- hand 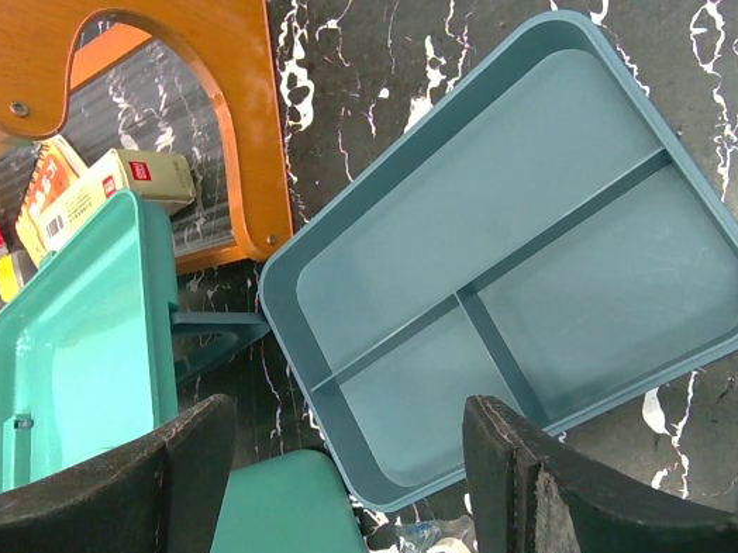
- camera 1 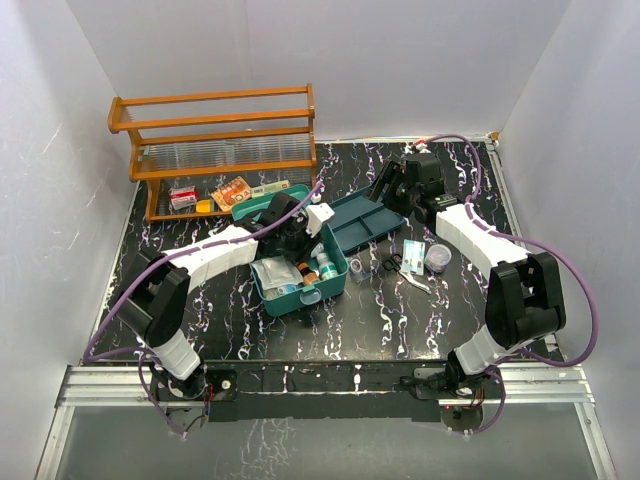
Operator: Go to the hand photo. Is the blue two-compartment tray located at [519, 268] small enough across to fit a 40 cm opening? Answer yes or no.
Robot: yes
